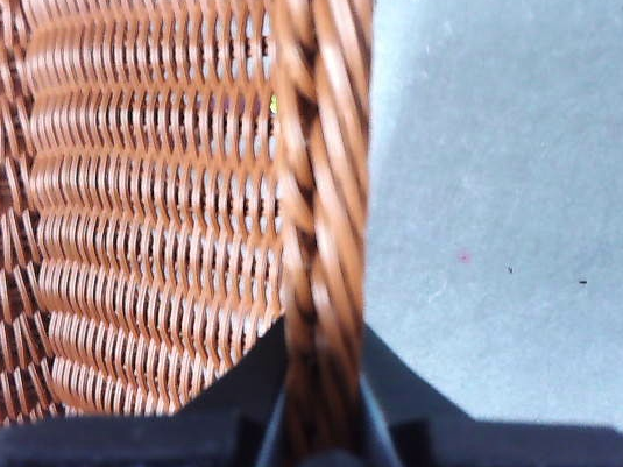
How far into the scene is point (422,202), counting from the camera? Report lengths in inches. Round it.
18 inches
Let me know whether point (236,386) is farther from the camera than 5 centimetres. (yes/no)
Yes
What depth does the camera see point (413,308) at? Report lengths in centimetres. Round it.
43 centimetres
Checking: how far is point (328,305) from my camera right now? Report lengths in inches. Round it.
3 inches
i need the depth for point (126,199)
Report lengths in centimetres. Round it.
20 centimetres
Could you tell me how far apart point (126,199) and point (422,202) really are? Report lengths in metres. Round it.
0.30 metres
